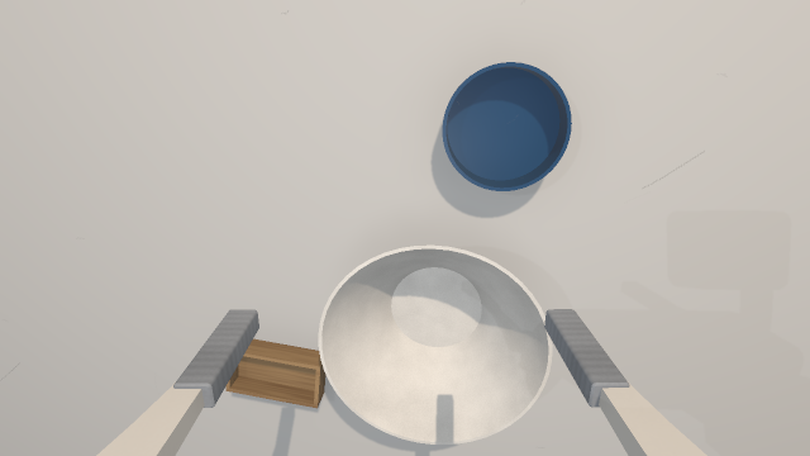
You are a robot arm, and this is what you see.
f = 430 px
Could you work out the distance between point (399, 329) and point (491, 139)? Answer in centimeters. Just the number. 15.2
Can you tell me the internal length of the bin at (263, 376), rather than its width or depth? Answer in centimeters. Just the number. 6.8
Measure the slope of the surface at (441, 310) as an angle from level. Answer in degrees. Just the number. 0
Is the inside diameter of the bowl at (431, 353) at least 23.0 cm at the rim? no
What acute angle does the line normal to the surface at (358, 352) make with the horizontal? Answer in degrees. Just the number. 34
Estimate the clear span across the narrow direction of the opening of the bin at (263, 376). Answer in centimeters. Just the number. 3.3
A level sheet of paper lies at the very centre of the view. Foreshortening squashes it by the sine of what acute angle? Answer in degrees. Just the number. 70
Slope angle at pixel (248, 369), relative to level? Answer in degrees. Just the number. 0
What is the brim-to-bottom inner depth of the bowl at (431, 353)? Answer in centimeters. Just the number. 5.4
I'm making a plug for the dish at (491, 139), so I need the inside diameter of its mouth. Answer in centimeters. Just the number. 6.7
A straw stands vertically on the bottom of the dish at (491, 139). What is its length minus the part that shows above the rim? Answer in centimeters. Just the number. 1.8
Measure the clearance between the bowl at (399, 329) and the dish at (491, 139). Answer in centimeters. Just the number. 4.1
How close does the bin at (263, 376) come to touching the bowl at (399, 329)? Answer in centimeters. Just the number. 4.0
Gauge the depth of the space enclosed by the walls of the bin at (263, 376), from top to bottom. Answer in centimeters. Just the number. 1.5
